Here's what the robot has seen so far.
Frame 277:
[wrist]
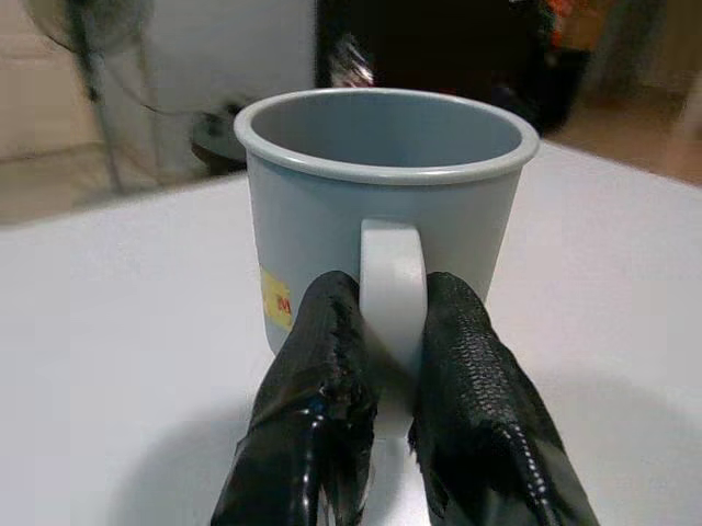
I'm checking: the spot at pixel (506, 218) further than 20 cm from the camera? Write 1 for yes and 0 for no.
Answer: 0
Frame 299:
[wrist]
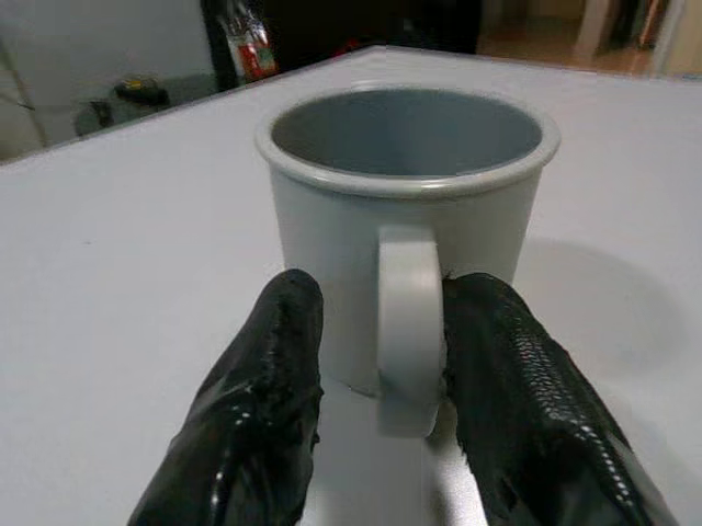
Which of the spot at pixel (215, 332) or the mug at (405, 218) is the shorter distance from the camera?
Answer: The mug at (405, 218), I think.
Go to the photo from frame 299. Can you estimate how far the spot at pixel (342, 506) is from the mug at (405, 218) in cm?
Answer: Close to 7.3 cm.
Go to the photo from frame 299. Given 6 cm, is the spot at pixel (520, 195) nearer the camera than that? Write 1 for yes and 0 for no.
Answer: 0
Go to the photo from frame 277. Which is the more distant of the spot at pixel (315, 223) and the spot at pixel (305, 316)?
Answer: The spot at pixel (315, 223) sits farther back.
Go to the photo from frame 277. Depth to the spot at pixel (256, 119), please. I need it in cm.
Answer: It's about 12.8 cm away.
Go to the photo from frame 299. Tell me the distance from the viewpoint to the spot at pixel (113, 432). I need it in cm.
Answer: About 13.6 cm.
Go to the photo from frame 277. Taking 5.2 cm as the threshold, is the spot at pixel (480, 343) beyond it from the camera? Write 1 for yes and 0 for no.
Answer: 1
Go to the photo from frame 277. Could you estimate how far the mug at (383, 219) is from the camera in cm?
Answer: Maybe 9.4 cm.
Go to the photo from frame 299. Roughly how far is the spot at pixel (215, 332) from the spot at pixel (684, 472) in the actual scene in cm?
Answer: That's roughly 15.1 cm.
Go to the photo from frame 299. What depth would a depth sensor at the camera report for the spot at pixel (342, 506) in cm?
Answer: Around 10.9 cm.
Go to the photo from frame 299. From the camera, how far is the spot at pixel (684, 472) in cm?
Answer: 11.8 cm.
